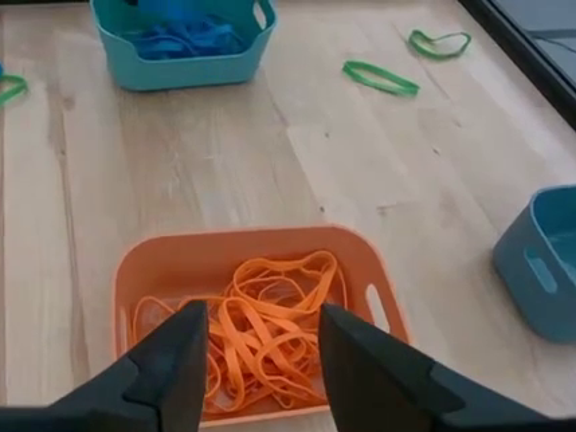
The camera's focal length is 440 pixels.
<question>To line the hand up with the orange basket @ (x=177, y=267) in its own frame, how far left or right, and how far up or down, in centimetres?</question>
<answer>Aligning the claw with the orange basket @ (x=177, y=267) in gripper coordinates takes 4.0 cm left and 5.1 cm down.</answer>
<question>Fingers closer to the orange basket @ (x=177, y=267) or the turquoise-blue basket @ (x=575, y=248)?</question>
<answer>Should be the orange basket.</answer>
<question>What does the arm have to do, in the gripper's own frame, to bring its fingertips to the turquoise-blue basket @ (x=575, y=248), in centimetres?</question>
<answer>You'd move 27.1 cm right, 7.0 cm down and 23.0 cm forward.</answer>
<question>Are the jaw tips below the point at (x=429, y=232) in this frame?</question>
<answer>Yes.</answer>
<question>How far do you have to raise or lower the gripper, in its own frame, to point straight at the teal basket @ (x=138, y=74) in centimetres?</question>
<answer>That's 6.1 cm up, gripper frame.</answer>
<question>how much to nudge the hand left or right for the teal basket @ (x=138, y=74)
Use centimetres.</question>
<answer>Maybe 8.5 cm left.</answer>
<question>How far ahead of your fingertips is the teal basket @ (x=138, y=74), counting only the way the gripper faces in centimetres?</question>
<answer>About 30.0 cm, forward only.</answer>
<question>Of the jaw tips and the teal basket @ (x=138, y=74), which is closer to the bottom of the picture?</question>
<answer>The jaw tips are nearer the bottom of the picture than the teal basket @ (x=138, y=74).</answer>
